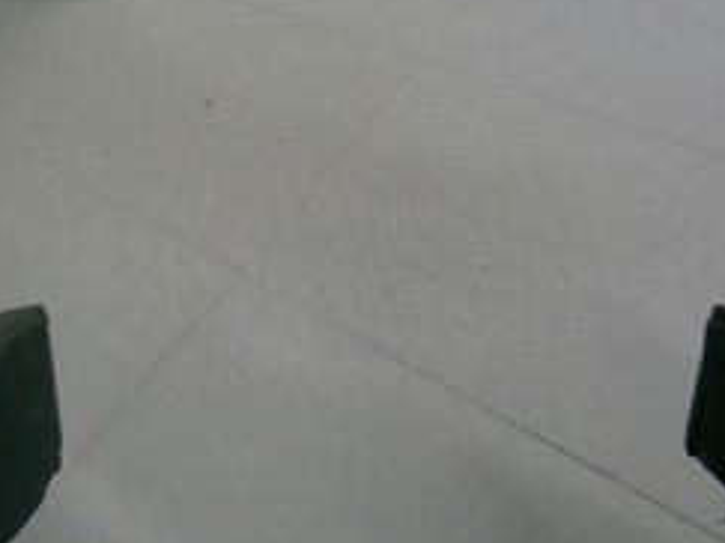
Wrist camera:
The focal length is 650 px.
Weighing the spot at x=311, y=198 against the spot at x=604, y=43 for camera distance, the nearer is the spot at x=311, y=198.
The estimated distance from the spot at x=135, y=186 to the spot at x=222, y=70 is 2.2 inches.
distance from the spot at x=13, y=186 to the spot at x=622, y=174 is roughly 7.2 inches
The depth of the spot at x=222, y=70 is 8.7 inches.
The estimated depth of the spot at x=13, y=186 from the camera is 7.8 inches.
